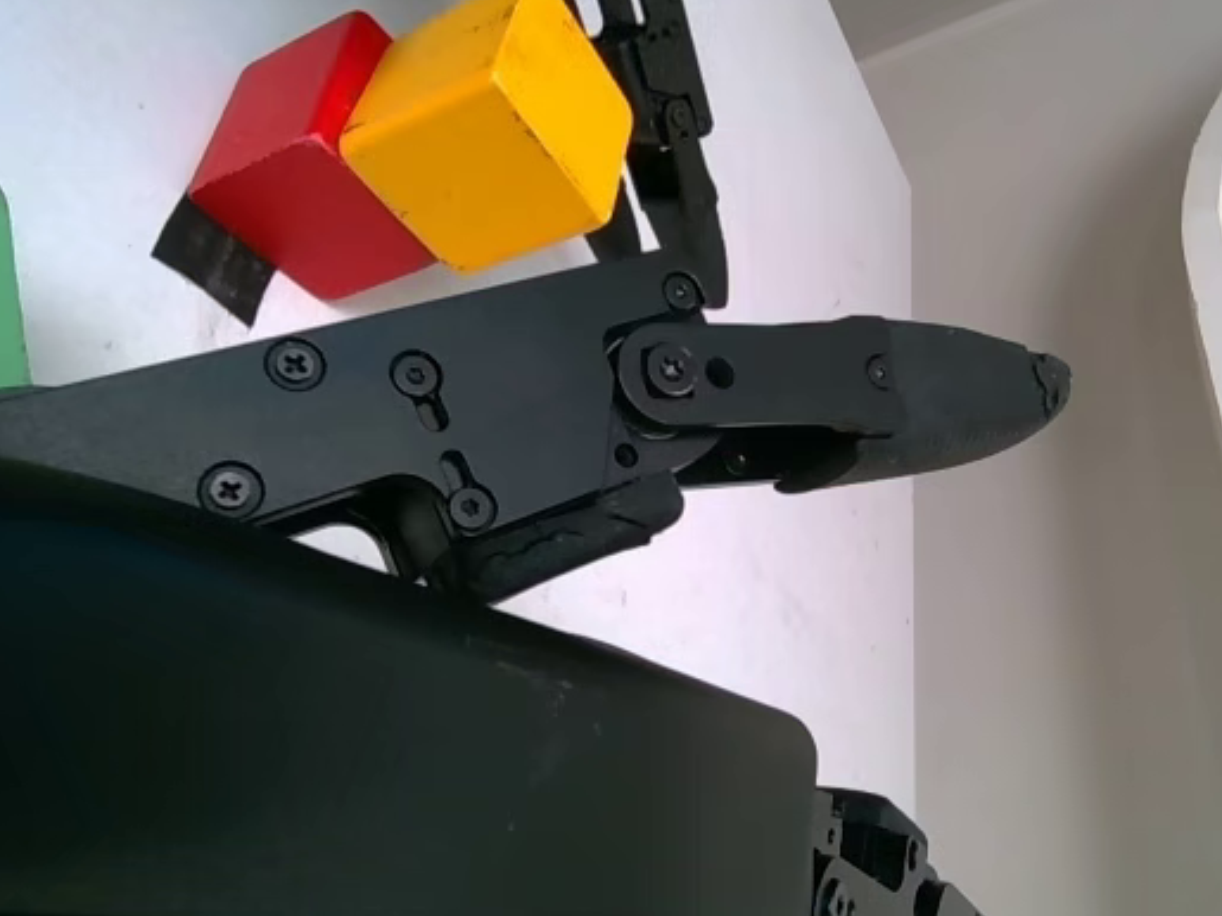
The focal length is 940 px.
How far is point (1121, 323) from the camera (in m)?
0.969
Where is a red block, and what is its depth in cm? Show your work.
Pixel: (276, 186)
Edge pixels: (277, 49), (325, 296)
Size in the image = sqrt((325 - 277)^2 + (296 - 49)^2) = 252 px
Actual size: about 6.5 cm
Distance = focal length * actual size / size in the image = 940 * 6.5 / 252 = 24.2 cm
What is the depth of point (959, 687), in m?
0.874
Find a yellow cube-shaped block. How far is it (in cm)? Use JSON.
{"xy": [487, 131], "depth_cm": 21.1}
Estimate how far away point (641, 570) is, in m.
0.394
